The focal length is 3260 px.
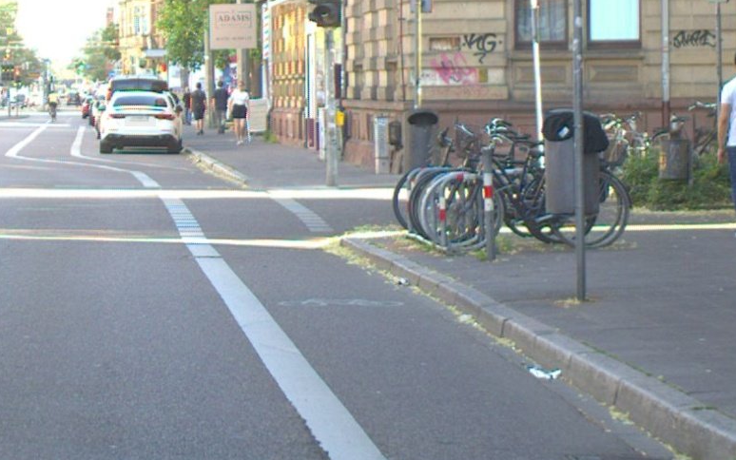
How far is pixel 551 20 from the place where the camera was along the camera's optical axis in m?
51.8

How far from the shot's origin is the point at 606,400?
1710cm

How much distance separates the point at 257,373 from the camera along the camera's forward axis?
715 inches

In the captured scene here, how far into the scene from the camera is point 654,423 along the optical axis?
1579cm

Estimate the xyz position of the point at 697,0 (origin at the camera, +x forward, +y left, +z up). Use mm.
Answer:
(50707, -5087, 3538)

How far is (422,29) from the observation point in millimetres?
55315

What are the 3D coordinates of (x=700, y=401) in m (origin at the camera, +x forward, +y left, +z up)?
(15.41, -1.55, -0.79)

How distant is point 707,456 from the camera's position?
14.5 m

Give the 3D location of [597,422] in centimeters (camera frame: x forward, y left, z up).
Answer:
(1600, -112, -93)

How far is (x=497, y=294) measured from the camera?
23.1 metres

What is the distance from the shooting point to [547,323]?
20268 mm

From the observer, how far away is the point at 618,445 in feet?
48.9
